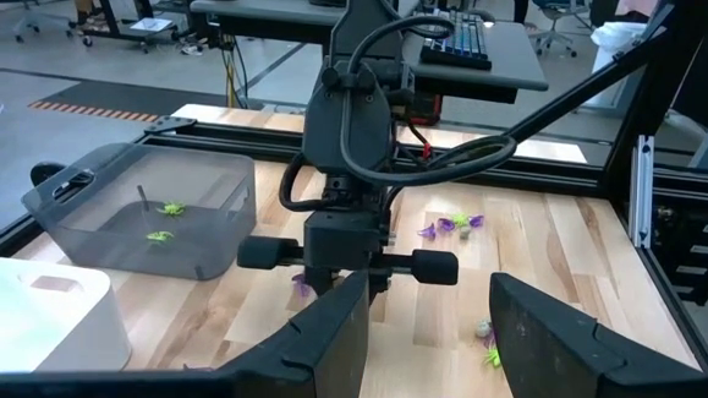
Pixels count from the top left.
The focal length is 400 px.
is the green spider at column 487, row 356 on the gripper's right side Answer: Yes
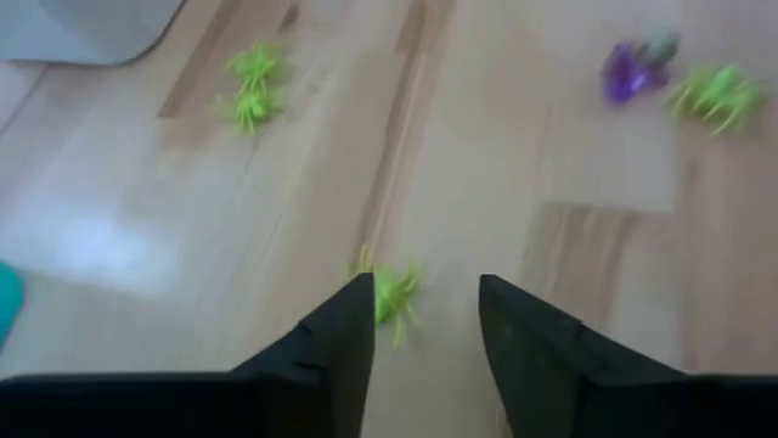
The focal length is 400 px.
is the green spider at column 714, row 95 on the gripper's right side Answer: Yes
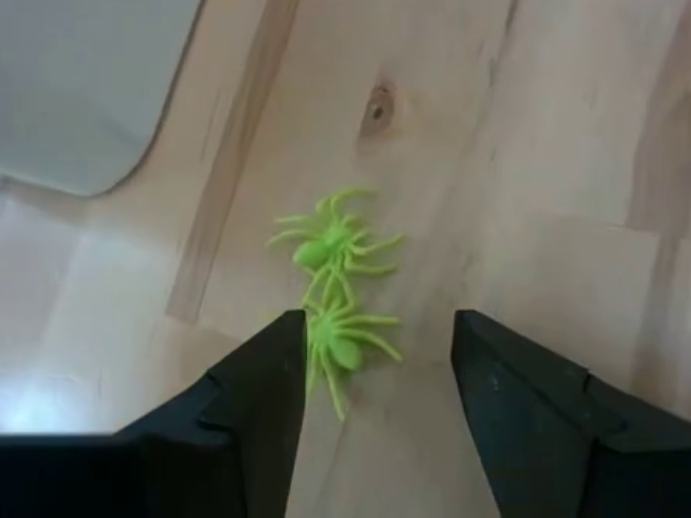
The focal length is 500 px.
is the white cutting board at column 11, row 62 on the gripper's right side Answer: No
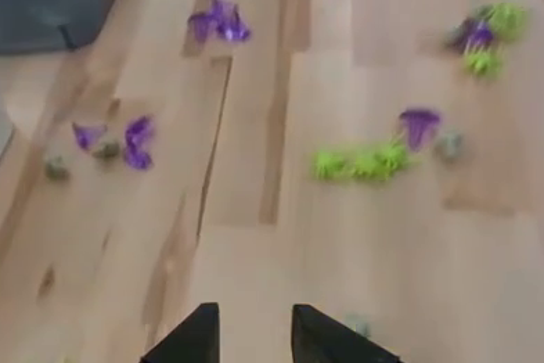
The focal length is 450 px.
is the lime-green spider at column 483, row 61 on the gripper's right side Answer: Yes
